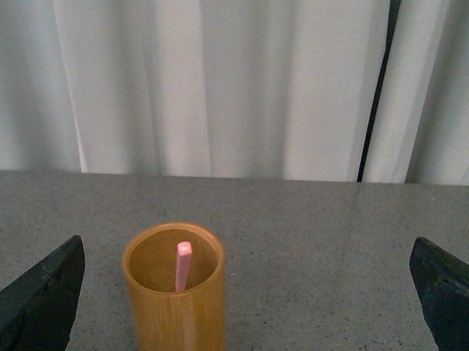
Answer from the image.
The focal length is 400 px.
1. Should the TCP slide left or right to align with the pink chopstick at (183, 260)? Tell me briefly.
The pink chopstick at (183, 260) is positioned to the gripper's left.
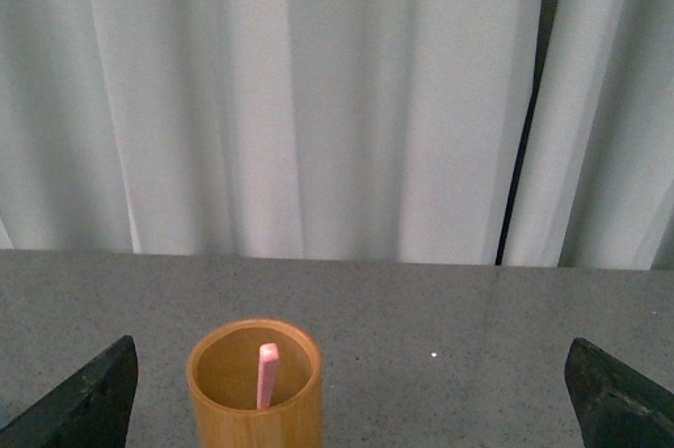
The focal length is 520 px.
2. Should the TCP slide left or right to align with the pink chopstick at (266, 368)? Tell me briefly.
The pink chopstick at (266, 368) is positioned to the gripper's left.
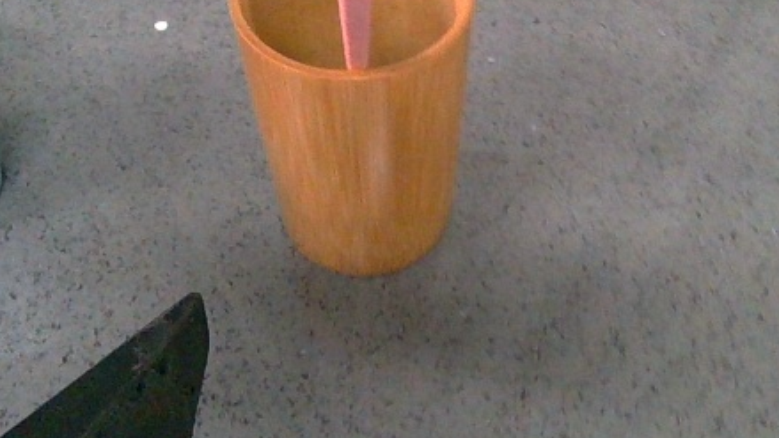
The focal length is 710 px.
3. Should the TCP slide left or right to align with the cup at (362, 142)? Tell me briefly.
The cup at (362, 142) is positioned to the gripper's left.
